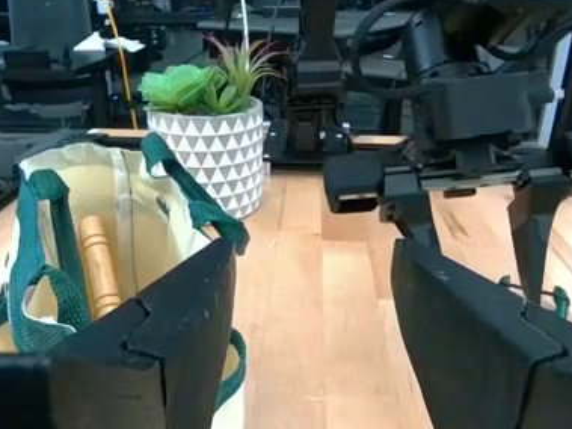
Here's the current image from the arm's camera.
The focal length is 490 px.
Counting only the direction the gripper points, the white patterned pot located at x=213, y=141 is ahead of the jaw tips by 15.9 in.
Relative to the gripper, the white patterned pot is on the left.
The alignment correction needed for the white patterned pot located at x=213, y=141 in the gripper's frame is 2.7 in left and 3.5 in down.
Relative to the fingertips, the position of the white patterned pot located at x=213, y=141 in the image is higher.
